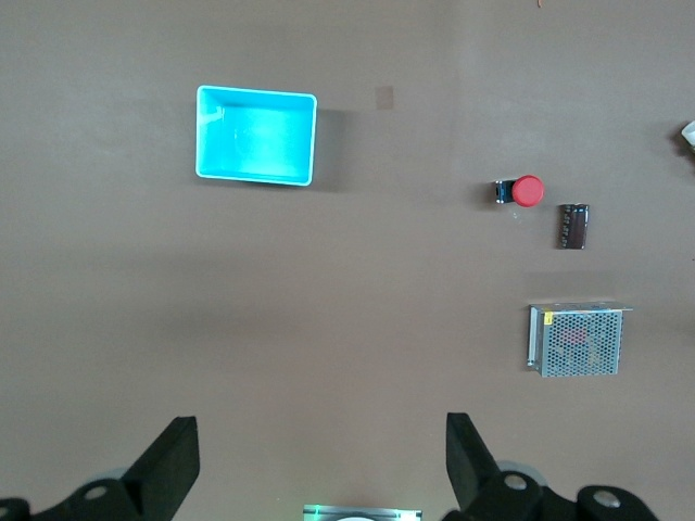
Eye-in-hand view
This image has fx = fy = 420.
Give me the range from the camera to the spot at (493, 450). approx. 659 mm
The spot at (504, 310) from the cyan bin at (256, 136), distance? approx. 431 mm
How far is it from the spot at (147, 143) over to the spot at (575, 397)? approx. 729 mm
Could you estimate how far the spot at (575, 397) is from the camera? approx. 640 mm
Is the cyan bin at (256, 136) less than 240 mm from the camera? no
